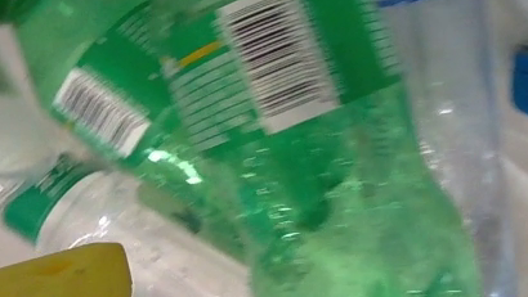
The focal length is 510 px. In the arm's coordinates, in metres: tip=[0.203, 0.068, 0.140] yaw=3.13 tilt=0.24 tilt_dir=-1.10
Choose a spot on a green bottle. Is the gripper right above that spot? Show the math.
Green bottle: pixel (304, 153)
Going straight down, the gripper lands at: (346, 203)
Offset right in the image ~ -0.010 m
Offset up in the image ~ 0.012 m
Image right, in the arm's axes = (cos(yaw), sin(yaw)) = (cos(3.13), sin(3.13)) = (-1.000, 0.012)
Image up, in the arm's axes = (-sin(yaw), cos(yaw)) = (-0.012, -1.000)
Move = offset right * image right + offset up * image up = -0.010 * (-1.000, 0.012) + 0.012 * (-0.012, -1.000) = (0.010, -0.012) m
Target = tip + move = (0.203, 0.068) + (0.010, -0.012) = (0.213, 0.056) m
Distance to move = sqrt(0.010**2 + (-0.012)**2) = 0.016 m
Lined up (within 0.02 m)? 0.016 < 0.02, so yes
